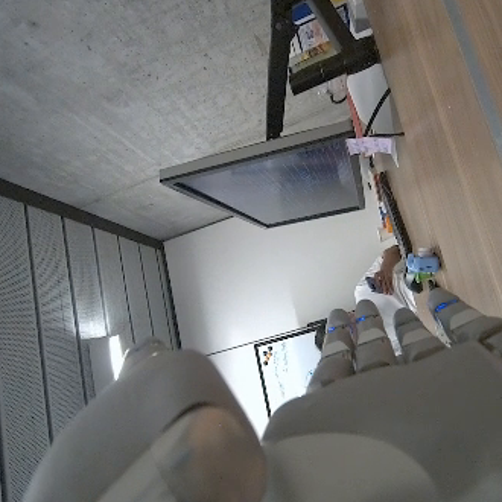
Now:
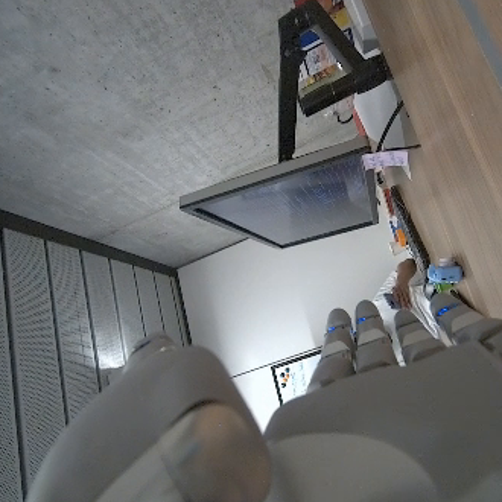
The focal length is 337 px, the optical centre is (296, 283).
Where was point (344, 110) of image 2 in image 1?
[338, 89]
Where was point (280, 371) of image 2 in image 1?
[262, 350]
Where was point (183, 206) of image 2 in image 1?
[163, 179]
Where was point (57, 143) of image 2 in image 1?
[37, 104]
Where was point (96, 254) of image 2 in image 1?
[79, 222]
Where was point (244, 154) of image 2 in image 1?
[234, 128]
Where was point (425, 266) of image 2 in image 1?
[406, 255]
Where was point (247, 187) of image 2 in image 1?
[229, 165]
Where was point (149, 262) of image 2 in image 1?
[135, 233]
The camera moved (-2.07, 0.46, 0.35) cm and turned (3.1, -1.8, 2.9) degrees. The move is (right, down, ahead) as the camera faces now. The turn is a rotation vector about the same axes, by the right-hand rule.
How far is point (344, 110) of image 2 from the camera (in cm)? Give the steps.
In image 1: (338, 89)
Lens distortion: small, but non-square pixels can throw off triangulation
Depth by eye ~ 138.2 cm
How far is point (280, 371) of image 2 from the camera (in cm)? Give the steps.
In image 1: (262, 350)
Lens distortion: small, but non-square pixels can throw off triangulation
Depth by eye ~ 236.3 cm
